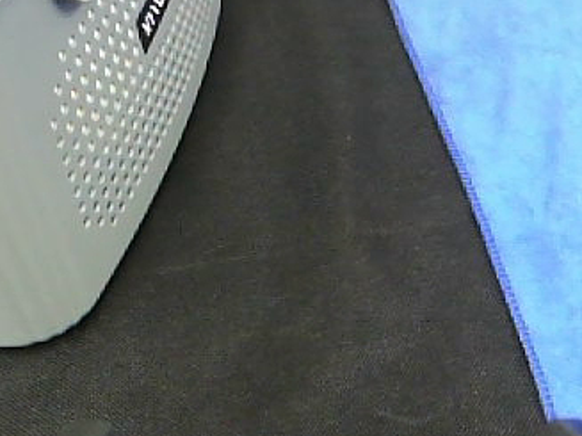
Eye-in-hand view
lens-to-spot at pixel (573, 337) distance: 43 centimetres
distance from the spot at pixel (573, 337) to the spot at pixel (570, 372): 2 centimetres
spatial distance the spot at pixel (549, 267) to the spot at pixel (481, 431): 11 centimetres
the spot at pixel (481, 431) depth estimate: 39 centimetres
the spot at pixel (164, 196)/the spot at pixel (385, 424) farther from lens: the spot at pixel (164, 196)
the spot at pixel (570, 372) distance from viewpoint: 41 centimetres
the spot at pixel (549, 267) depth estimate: 46 centimetres
